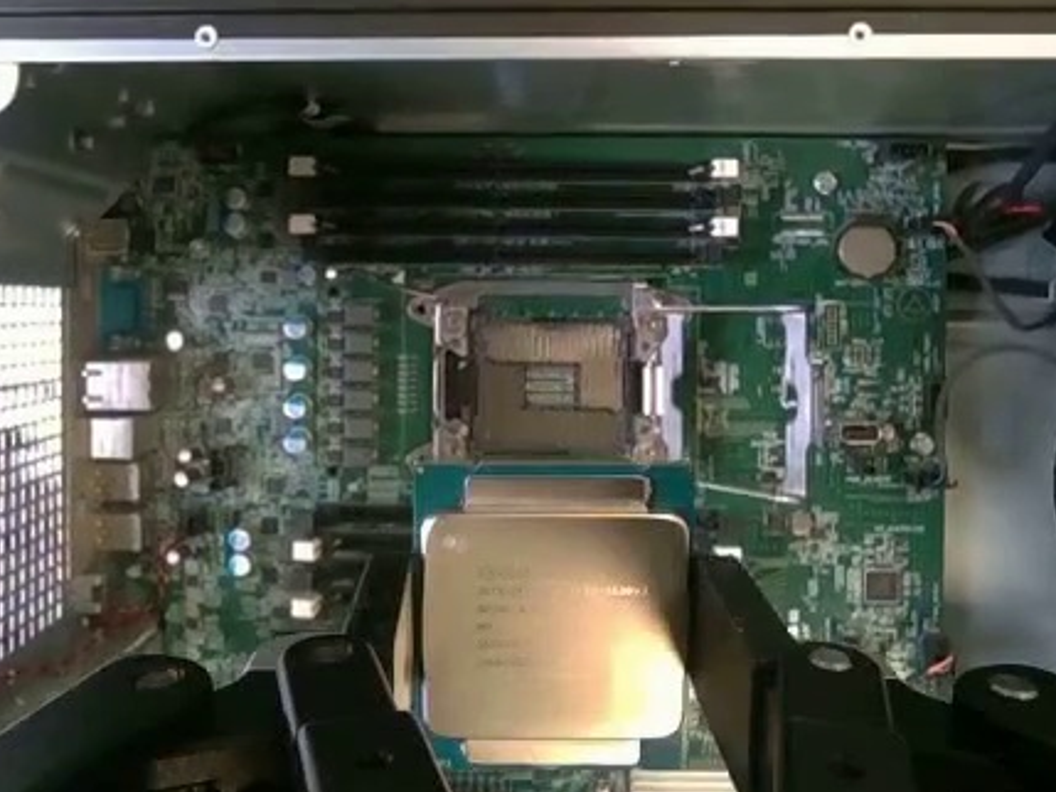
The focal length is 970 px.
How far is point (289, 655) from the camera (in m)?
0.107
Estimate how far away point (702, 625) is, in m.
0.134
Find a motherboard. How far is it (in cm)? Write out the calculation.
Position in the image: (557, 370)
Opposite edges: (82, 488), (941, 488)
Apparent span = 941 - 82 = 859 px
Real span: about 30.1 cm
Distance from the camera = focal length * real span / apparent span = 970 * 30.1 / 859 = 34.0 cm
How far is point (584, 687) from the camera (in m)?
0.138
